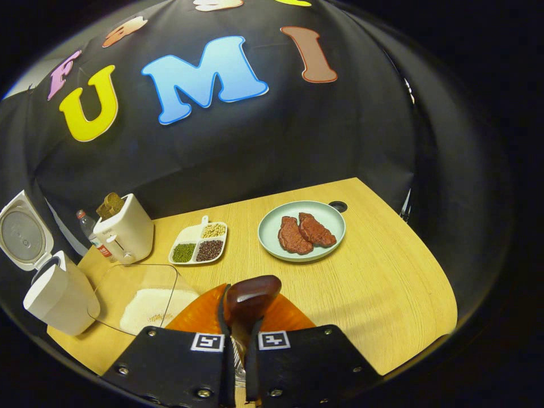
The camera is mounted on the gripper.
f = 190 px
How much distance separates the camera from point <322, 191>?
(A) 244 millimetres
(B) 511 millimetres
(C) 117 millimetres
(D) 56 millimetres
B
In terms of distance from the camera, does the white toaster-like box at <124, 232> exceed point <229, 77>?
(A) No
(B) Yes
A
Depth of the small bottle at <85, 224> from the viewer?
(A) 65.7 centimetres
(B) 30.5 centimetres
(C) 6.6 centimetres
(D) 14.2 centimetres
B
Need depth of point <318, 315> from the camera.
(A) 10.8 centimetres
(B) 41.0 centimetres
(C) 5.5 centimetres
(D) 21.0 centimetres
D
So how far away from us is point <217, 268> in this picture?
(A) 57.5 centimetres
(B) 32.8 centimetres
B
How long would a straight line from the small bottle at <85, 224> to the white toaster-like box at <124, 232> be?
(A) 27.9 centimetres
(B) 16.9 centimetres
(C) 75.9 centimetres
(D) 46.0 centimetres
B
